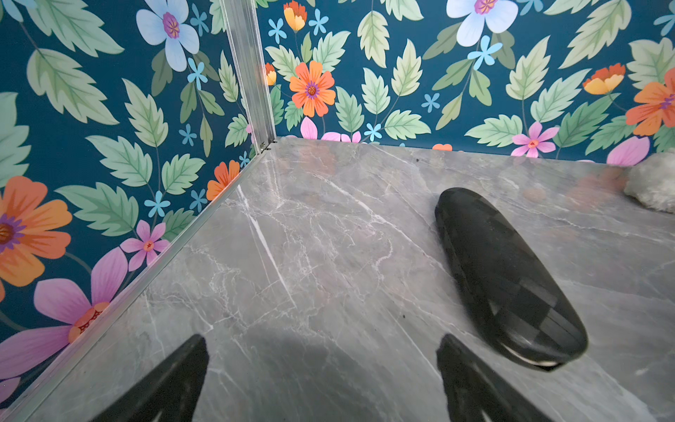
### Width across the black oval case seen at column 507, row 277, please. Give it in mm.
about 63 millimeters

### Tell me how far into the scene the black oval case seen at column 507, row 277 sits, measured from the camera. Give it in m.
about 0.171 meters

